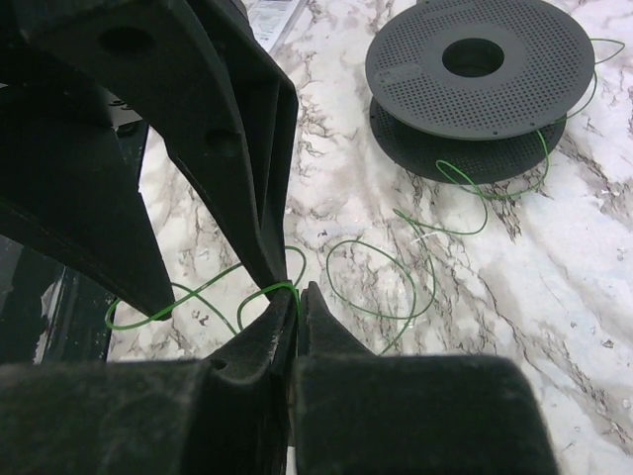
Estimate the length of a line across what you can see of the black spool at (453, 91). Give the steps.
Physical size: about 17.6 cm
Opposite edges: (372, 91), (584, 91)
Size in pixels = 584 - 372 = 212 px
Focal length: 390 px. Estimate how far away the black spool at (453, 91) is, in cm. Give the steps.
Distance = focal length * physical size / size in pixels = 390 * 17.6 / 212 = 32.4 cm
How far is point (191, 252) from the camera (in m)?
0.391
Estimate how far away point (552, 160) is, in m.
0.369
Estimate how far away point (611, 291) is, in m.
0.305
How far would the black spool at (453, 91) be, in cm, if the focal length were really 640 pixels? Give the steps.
Distance = focal length * physical size / size in pixels = 640 * 17.6 / 212 = 53.1 cm
